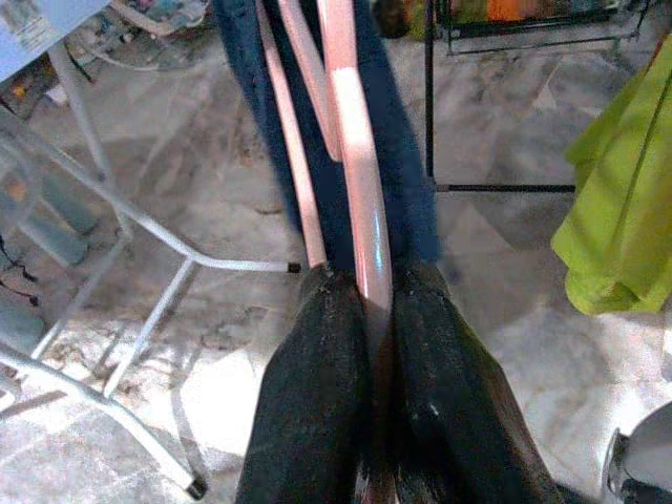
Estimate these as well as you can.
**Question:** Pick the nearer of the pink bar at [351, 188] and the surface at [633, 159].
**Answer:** pink bar at [351, 188]

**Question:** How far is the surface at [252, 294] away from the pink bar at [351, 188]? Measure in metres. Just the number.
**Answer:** 0.906

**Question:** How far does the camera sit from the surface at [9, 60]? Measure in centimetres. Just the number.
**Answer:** 31.2

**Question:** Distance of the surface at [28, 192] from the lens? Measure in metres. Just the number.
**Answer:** 0.693

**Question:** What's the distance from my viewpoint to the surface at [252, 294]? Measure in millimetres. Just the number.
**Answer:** 956

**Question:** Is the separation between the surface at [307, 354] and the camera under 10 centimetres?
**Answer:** Yes.

